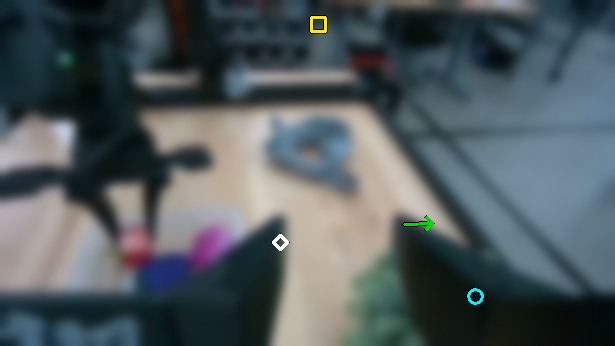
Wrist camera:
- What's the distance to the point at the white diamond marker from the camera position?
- 0.089 m.
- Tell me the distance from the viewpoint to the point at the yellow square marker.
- 4.100 m.
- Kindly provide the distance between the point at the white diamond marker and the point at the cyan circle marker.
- 0.050 m.
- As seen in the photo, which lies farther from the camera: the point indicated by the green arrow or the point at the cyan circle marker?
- The point indicated by the green arrow.
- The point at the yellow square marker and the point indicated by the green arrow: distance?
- 4.176 m.
